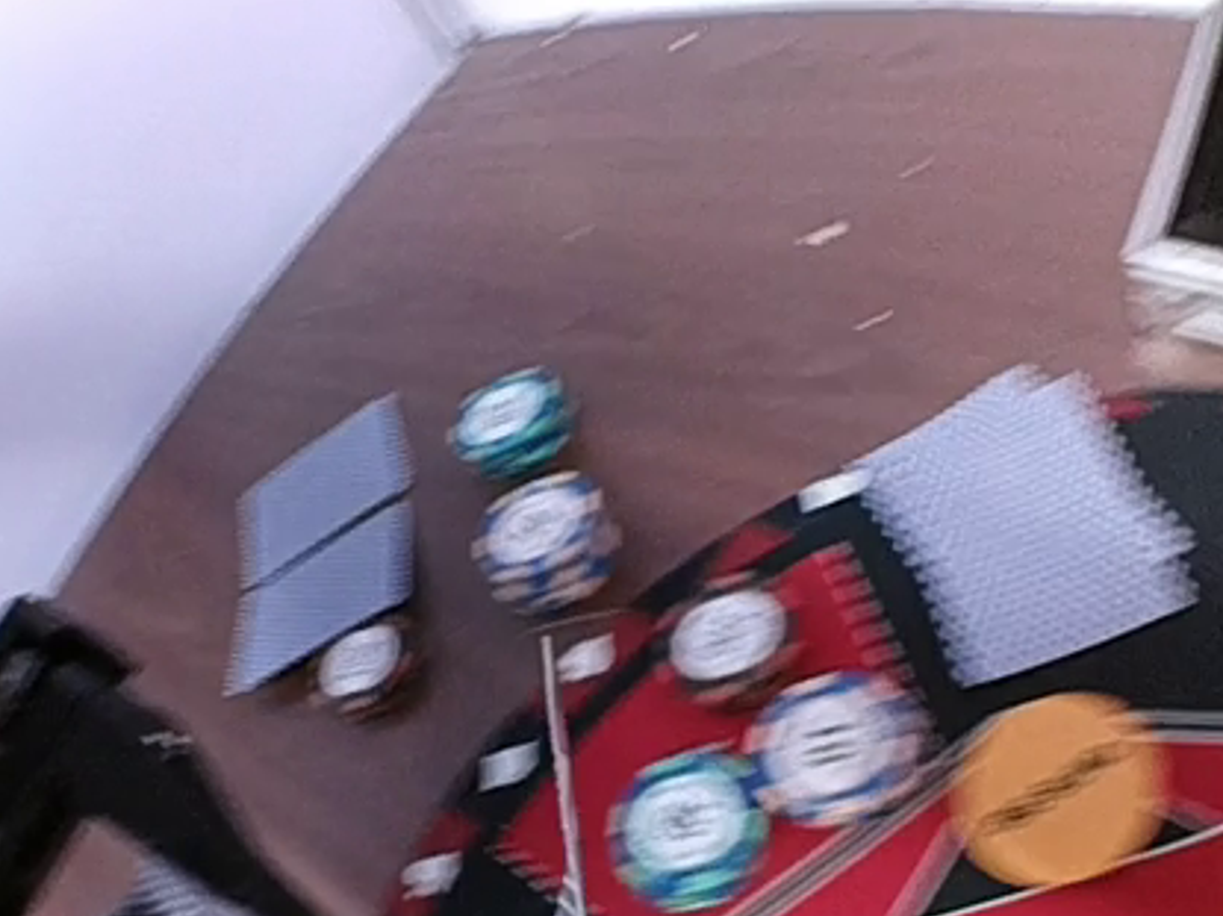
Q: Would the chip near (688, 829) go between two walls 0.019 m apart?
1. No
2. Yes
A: 1. No
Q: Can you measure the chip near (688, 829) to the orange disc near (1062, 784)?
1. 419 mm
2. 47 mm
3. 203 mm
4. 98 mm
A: 4. 98 mm
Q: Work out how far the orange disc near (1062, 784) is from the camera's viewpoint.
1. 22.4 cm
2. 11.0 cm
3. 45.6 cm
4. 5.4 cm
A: 1. 22.4 cm
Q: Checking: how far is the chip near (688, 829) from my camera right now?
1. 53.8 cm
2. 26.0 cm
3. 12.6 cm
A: 2. 26.0 cm
